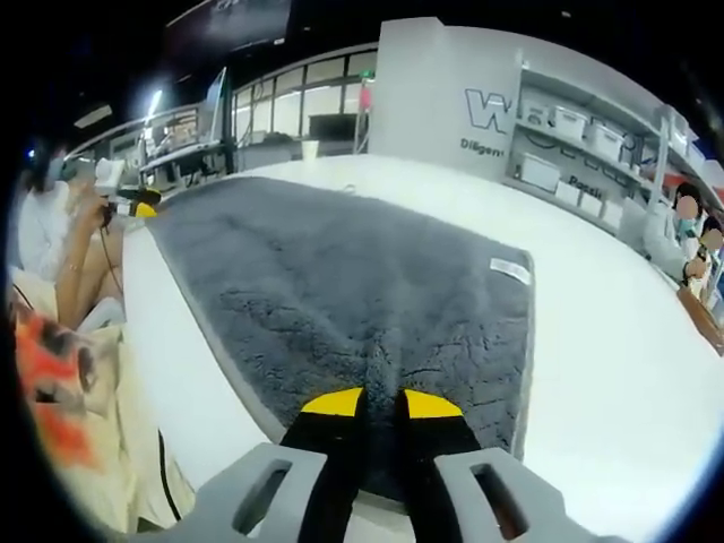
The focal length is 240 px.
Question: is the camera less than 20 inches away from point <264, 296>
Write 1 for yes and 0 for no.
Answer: 1

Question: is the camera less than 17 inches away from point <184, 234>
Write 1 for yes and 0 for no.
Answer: 1

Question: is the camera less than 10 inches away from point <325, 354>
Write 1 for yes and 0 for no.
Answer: 1

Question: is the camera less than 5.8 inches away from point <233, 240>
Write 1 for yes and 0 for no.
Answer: 0

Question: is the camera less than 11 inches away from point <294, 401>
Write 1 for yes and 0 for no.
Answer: 1

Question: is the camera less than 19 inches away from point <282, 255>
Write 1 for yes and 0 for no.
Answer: 1

